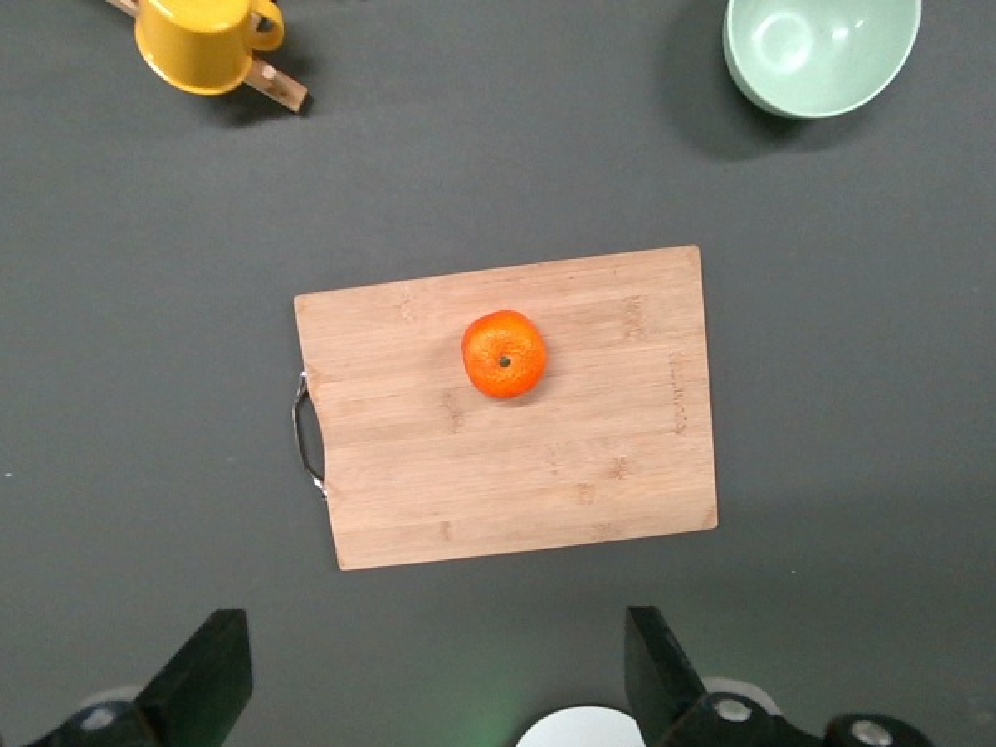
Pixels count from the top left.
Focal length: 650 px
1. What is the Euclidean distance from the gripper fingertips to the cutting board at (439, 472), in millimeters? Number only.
385
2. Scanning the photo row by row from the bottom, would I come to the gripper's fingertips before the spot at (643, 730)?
no
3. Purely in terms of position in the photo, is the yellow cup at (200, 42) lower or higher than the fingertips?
higher
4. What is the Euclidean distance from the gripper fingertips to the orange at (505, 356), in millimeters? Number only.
328
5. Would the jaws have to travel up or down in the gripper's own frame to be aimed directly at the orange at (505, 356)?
up
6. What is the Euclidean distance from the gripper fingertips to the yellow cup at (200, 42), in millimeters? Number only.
422
